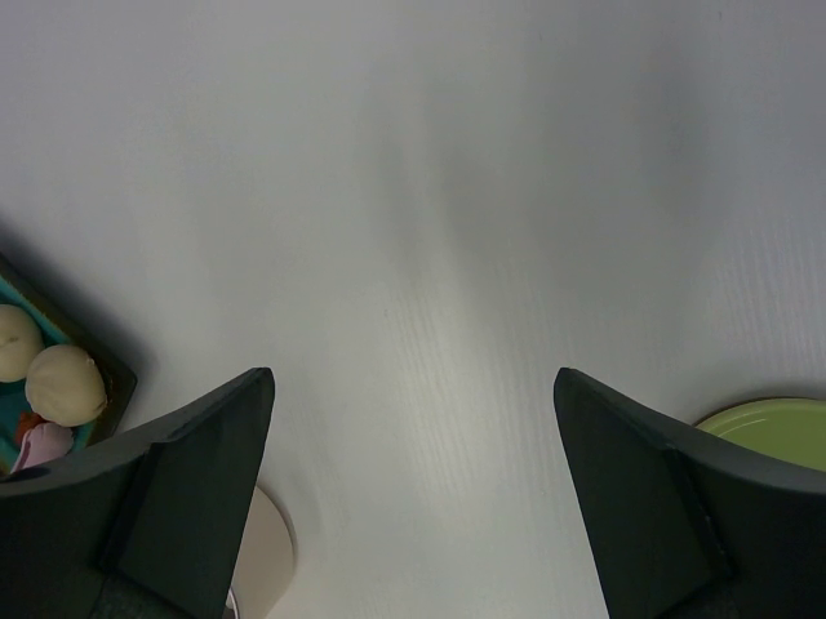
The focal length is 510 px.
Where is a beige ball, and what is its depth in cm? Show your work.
Pixel: (65, 383)
Opposite edges: (46, 348), (80, 424)
Apparent size = sqrt((80 - 46)^2 + (424 - 348)^2) = 83 px
Actual size: about 5.7 cm
Depth = focal length * actual size / apparent size = 510 * 5.7 / 83 = 35.0 cm
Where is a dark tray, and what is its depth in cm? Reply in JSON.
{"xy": [58, 328], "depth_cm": 35.5}
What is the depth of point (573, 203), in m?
0.242
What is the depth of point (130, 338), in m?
0.362
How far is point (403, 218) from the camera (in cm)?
27.4
